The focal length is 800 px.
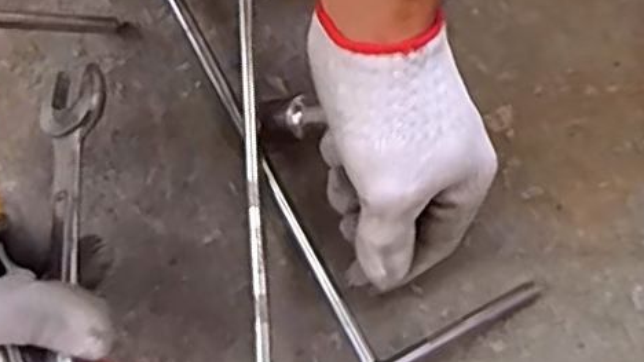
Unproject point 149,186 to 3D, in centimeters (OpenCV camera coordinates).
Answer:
(-9.4, 0.3, 43.1)

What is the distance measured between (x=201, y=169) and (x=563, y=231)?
0.20 metres

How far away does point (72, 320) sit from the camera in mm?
328

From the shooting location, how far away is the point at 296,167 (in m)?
0.44

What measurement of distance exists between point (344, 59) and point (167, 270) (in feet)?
0.53

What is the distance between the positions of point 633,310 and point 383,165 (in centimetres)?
18.5

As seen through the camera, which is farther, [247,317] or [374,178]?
[247,317]

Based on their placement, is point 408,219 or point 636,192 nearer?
point 408,219

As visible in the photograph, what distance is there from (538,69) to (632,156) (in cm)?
6.9

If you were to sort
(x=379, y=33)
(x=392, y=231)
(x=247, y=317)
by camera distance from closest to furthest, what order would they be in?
1. (x=379, y=33)
2. (x=392, y=231)
3. (x=247, y=317)

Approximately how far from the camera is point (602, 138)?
1.475 ft

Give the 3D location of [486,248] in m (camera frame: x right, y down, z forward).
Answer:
(0.088, 0.036, 0.434)

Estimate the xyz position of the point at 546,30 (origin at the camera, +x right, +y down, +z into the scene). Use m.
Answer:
(0.127, -0.085, 0.461)

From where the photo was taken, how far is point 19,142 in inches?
16.88

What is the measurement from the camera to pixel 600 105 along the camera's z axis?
0.45m

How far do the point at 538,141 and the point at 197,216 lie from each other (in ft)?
0.62

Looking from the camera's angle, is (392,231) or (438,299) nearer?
(392,231)

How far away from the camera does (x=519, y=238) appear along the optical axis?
43.6 centimetres

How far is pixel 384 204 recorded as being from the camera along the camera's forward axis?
0.34 meters

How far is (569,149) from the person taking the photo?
0.45 meters

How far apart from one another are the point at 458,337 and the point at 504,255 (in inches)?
2.00

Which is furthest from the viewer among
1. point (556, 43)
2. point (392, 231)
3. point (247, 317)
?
point (556, 43)

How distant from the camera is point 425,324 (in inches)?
16.68
